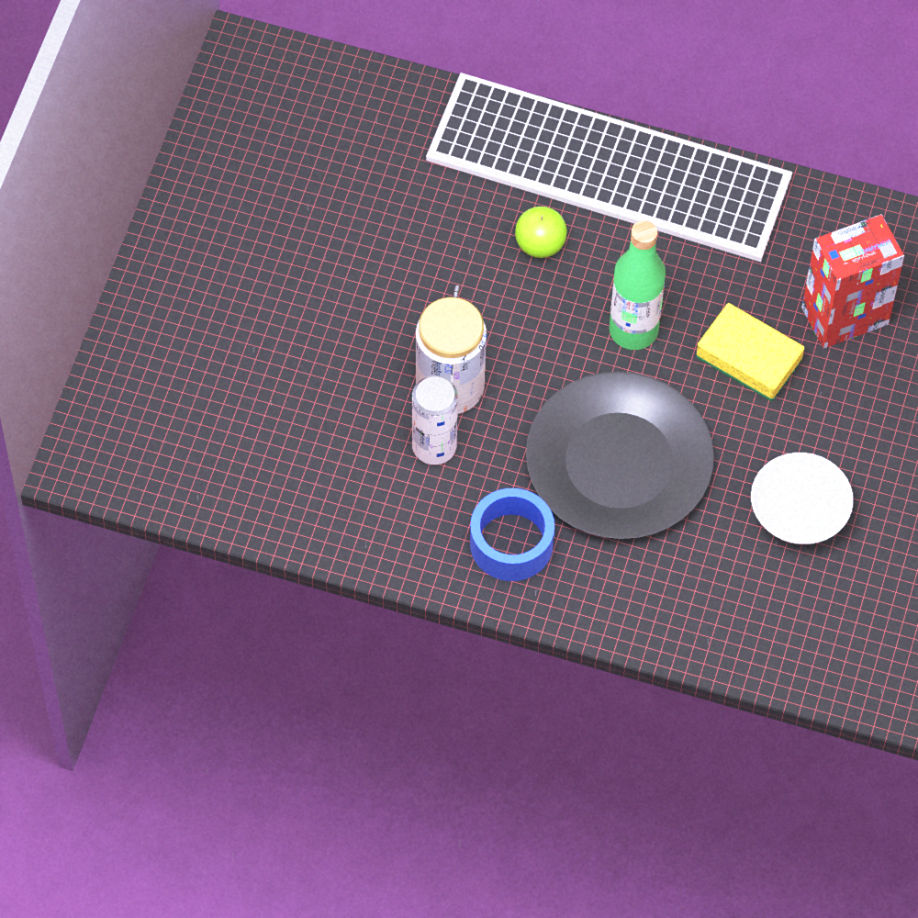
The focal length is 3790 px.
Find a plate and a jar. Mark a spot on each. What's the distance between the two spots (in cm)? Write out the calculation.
Plate: pixel (620, 454), depth: about 451.6 cm
Jar: pixel (453, 347), depth: about 441.0 cm
Offset across the image: about 23.5 cm
Depth offset = 451.6 - 441.0 = 10.6 cm
Distance = sqrt(offset across the image^2 + depth offset^2) = sqrt(23.5^2 + 10.6^2) = 25.8 cm
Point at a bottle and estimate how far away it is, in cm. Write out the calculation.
Pixel: (638, 290)
Edge pixels: (613, 282), (663, 287)
Apparent span = sqrt((663 - 613)^2 + (287 - 282)^2) = 50 px
Real span: about 5.9 cm
Depth = focal length * real span / apparent span = 3790 * 5.9 / 50 = 447.2 cm
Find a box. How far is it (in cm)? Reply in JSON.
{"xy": [852, 281], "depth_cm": 446.0}
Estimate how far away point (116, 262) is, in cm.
463.3
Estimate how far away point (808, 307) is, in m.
4.588
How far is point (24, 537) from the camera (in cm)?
456.9
